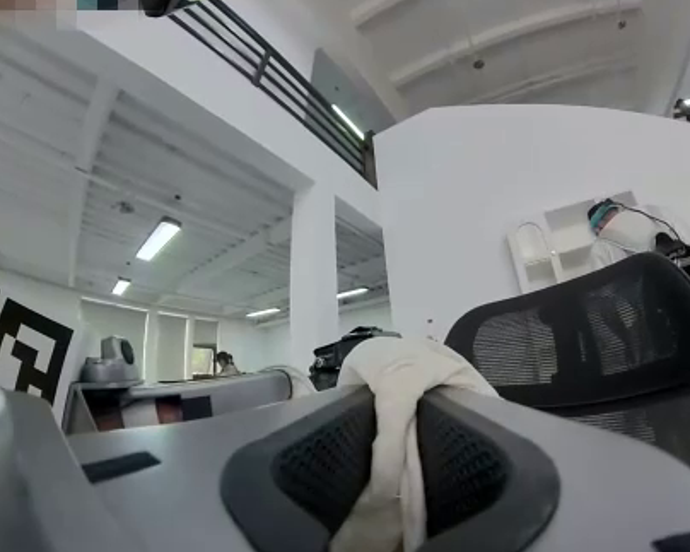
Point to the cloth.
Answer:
(383, 460)

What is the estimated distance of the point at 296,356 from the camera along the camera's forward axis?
1563 millimetres

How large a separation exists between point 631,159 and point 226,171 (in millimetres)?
3368

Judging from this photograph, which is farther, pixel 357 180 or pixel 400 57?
pixel 400 57

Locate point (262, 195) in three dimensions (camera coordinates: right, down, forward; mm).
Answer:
(-797, -742, 2378)

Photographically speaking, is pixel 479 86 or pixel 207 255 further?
pixel 479 86

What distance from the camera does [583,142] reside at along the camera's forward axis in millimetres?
1424

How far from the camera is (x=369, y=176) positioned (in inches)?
111.96

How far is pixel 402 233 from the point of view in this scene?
2.370 meters

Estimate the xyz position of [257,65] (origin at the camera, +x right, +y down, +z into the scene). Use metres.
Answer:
(-0.800, -1.690, 1.751)

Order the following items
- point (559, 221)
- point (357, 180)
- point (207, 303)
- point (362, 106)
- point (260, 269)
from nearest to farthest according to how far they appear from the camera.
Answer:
point (559, 221)
point (357, 180)
point (260, 269)
point (362, 106)
point (207, 303)

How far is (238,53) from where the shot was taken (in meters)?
1.621

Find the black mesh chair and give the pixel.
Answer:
[620,328]

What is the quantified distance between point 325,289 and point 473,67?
472.6cm

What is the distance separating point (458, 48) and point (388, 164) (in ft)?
11.409

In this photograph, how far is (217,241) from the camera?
3.184 m

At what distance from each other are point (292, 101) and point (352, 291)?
3.178 metres

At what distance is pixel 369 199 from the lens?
2.465 m

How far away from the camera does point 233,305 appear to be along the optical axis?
541.5cm
